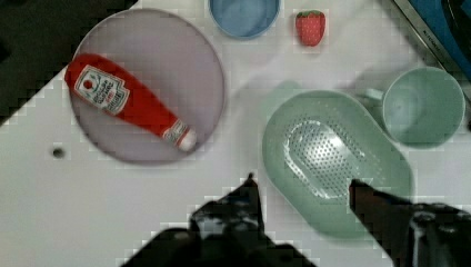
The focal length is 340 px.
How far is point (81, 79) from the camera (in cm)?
49.4
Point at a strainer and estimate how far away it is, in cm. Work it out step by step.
Pixel: (333, 161)
Edge pixels: (289, 200), (376, 123)
Size in pixels = √((376 - 289)² + (200 - 123)²) = 116 px
Real size ≈ 17.3 cm
Distance = focal length × real size / size in pixels = 340 × 17.3 / 116 = 50.7 cm
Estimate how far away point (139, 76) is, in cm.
54.7
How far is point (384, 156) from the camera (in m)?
0.512
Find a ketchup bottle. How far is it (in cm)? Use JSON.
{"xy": [128, 100], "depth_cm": 50.5}
